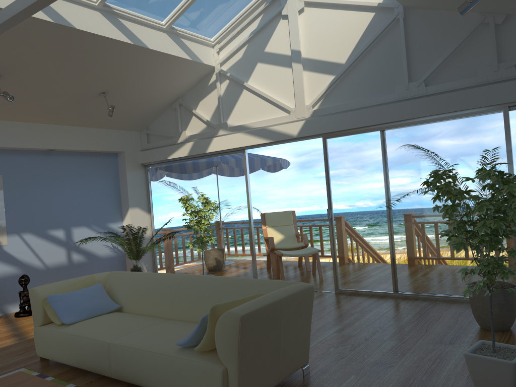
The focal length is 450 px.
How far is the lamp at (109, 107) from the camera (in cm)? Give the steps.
Edges: (104, 91), (113, 117)
True span ≈ 36.8 cm
Span in the image = √((113 - 104)² + (117 - 91)²) = 28 px
Depth = focal length · true span / span in the image = 450 · 36.8 / 28 = 591.4 cm
